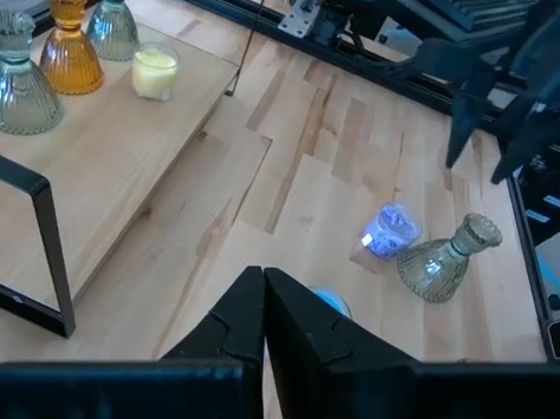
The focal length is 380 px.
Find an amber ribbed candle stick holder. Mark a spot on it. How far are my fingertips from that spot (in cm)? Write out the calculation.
Where the fingertips would meet: at (264, 283), depth ≈ 11.0 cm
Amber ribbed candle stick holder: at (69, 63), depth ≈ 39.5 cm
Ahead = object depth - fingertip depth = 39.5 - 11.0 = 28.5 cm
Right of the fingertips ≈ -17.6 cm
Down from the fingertips ≈ -17.8 cm
Total distance = √(ahead² + right² + down²) = √(28.5² + (-17.6)² + (-17.8)²) = 37.9 cm
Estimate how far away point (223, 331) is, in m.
0.068
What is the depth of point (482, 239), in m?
0.366
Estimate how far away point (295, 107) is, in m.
0.586
